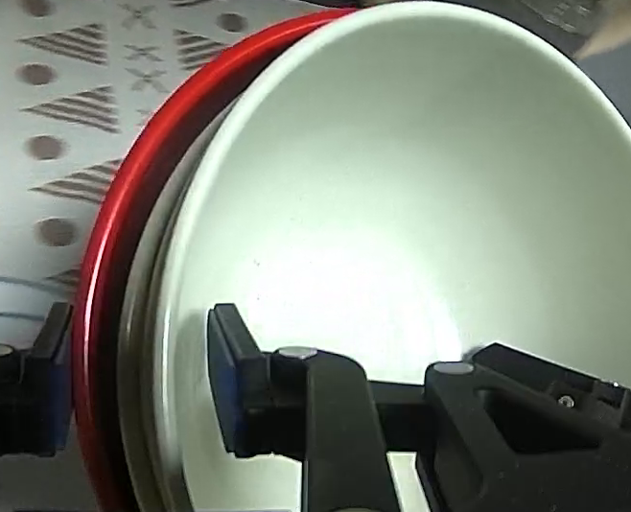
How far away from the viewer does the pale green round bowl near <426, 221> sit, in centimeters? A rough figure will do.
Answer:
21 cm, roughly.
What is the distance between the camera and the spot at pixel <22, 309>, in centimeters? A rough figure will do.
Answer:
Looks like 25 cm.
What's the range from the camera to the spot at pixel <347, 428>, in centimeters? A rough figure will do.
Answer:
Looks like 9 cm.
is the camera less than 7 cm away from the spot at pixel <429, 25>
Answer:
no
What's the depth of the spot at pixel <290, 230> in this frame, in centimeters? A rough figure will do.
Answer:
About 19 cm.
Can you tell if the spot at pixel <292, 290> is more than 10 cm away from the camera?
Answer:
yes
